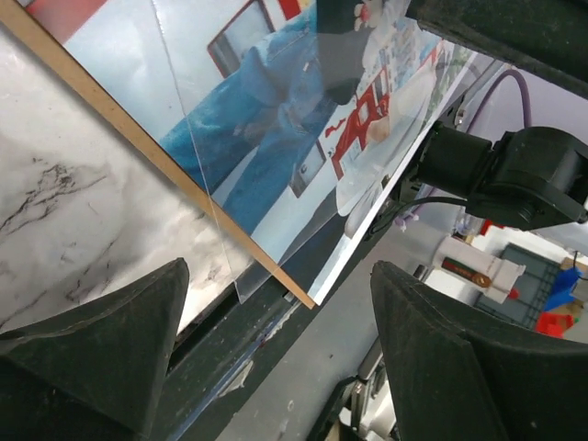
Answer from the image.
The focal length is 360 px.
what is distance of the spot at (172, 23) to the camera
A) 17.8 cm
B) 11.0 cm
B)
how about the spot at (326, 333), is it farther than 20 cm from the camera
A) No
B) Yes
B)
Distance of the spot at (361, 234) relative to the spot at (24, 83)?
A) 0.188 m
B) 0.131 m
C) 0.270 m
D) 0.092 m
C)
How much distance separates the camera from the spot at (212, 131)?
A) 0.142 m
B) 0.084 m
A)
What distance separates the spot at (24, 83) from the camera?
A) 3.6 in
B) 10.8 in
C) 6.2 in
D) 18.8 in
A)
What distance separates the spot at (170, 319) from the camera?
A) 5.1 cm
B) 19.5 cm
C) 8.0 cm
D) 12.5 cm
D)
